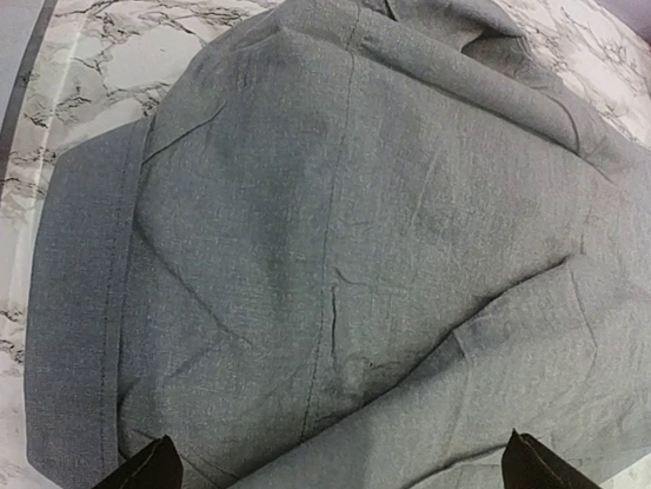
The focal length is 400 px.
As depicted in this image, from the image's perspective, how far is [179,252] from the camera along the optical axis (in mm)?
153

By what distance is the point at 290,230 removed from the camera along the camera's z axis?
164 mm

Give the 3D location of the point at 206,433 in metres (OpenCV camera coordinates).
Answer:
(-0.049, 0.076, 0.145)

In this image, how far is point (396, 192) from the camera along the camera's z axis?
18.7cm

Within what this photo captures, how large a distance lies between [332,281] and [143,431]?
0.102 m

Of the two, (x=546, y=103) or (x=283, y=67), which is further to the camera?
(x=546, y=103)

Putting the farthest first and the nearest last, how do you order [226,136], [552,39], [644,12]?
[644,12] > [552,39] > [226,136]

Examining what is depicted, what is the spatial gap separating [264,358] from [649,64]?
2.123ft

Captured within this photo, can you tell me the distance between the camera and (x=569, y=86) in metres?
0.299

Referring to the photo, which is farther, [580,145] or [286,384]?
[580,145]

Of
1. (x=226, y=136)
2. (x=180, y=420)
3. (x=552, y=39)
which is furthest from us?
(x=552, y=39)

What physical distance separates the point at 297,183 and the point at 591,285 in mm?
236

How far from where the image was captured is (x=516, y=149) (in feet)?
0.696

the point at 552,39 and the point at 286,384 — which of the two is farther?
the point at 552,39

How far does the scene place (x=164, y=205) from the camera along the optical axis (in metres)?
0.156

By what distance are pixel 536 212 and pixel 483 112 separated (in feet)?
0.252

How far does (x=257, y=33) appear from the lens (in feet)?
0.574

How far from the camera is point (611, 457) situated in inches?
9.71

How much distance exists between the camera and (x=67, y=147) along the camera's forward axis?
0.159 m

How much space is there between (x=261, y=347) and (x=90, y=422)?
0.255 feet

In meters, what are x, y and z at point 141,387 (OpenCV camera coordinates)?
(-0.073, 0.055, 0.138)

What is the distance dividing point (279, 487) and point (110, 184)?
144mm

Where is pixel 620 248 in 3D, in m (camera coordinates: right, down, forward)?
(0.263, 0.001, 0.287)
